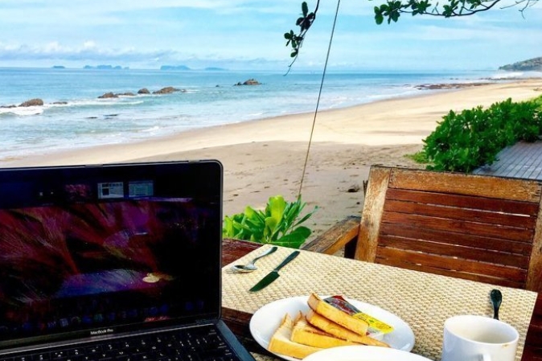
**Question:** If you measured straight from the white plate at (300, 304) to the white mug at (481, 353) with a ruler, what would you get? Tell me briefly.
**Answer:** I'd say 24.2 centimeters.

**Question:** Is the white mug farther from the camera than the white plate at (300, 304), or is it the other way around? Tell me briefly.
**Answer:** It's the white plate.

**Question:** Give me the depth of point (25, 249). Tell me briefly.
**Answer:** Maybe 82.3 centimeters.

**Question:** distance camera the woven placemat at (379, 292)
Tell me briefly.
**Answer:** Close to 104.3 centimeters.

